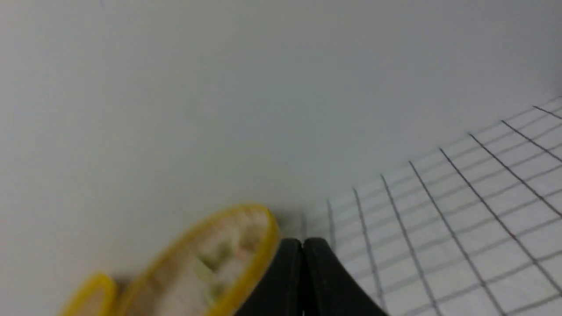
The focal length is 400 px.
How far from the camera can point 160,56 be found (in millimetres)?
581

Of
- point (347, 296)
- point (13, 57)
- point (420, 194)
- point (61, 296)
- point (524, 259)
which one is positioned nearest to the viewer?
point (347, 296)

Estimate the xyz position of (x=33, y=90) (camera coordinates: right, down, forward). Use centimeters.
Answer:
(-38.9, -11.4, 60.8)

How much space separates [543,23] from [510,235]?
323 mm

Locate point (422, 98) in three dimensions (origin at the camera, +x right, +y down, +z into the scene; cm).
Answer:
(19.6, -9.8, 58.8)

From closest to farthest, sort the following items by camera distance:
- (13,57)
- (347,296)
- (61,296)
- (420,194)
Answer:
1. (347,296)
2. (420,194)
3. (13,57)
4. (61,296)

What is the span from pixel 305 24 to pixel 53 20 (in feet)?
1.167

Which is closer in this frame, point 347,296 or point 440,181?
point 347,296

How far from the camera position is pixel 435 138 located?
0.610 meters

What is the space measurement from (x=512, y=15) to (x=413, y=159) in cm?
23.6

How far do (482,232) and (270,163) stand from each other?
331 mm

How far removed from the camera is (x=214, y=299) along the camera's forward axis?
0.536 m

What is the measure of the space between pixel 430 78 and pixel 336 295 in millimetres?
551

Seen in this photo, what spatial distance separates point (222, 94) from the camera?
1.968 ft

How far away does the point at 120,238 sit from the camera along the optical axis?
711 millimetres

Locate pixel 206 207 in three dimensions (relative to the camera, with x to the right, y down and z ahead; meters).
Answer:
(-0.142, 0.072, 0.679)

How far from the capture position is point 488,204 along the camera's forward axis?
1.467 feet

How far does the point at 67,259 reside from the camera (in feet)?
2.407

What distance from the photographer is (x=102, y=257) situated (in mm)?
729

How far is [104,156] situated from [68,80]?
12.8 cm

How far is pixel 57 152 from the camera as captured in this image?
0.650 m

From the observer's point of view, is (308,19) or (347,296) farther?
(308,19)
